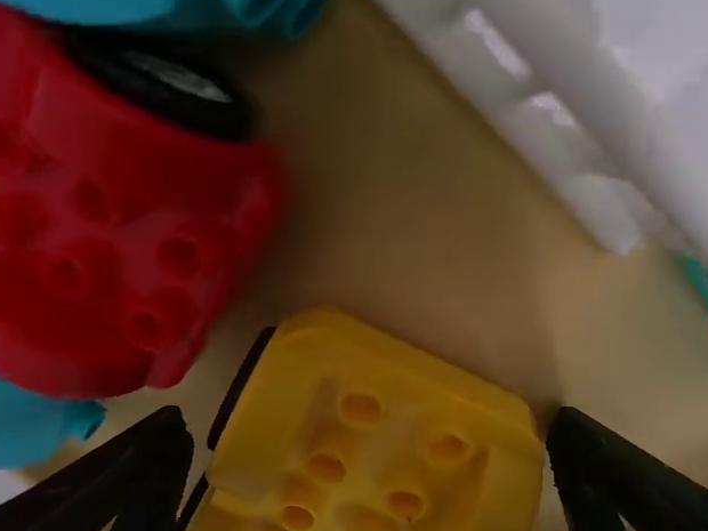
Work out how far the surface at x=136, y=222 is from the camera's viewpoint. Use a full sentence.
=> Seen from the camera, the surface at x=136, y=222 lies at a depth of 0.078 m.
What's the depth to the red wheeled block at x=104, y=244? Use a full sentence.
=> The picture puts the red wheeled block at x=104, y=244 at a depth of 0.081 m.
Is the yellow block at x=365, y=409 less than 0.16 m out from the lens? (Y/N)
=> Y
